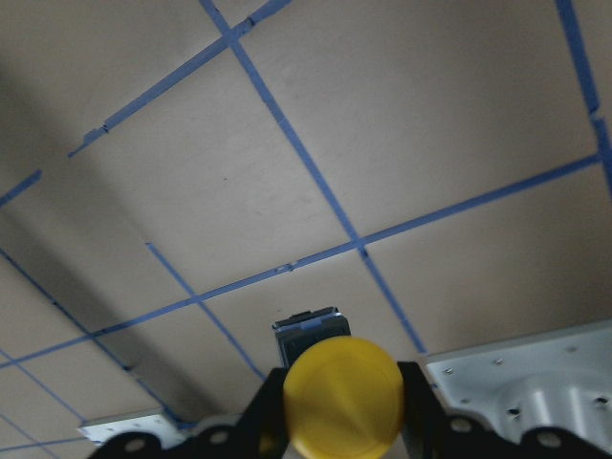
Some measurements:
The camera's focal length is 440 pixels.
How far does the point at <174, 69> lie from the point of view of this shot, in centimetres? roughly 41.6 centimetres
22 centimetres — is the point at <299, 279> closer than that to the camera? nope
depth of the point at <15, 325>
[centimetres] roughly 75.0 centimetres
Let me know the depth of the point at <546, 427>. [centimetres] roughly 10.8 centimetres
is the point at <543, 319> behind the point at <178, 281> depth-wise nope
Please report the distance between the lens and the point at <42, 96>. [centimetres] roughly 46.6 centimetres
